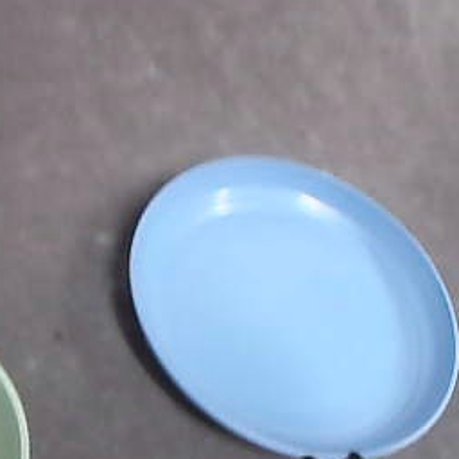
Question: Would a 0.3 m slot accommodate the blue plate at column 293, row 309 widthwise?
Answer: yes

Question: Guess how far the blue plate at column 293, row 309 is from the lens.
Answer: The depth is 47 cm.

